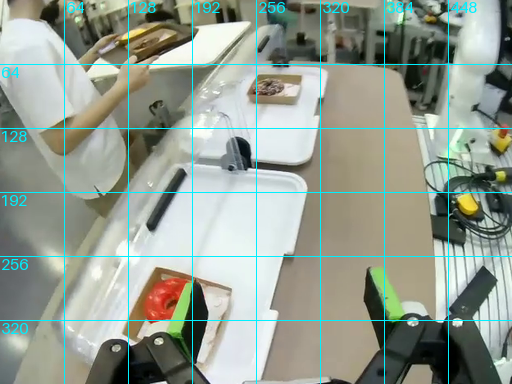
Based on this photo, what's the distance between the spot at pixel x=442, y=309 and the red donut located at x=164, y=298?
around 21.8 inches
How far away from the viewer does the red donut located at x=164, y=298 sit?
around 16.7 inches
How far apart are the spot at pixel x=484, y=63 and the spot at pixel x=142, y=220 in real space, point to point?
around 32.3 inches
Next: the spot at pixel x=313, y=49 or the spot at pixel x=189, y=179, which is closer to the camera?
the spot at pixel x=189, y=179
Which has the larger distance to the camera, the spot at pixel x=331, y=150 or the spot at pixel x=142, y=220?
the spot at pixel x=331, y=150
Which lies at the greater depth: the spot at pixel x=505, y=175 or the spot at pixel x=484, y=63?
the spot at pixel x=505, y=175
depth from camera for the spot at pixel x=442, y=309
around 20.2 inches
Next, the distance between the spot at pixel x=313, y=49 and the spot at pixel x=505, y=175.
around 73.0 inches
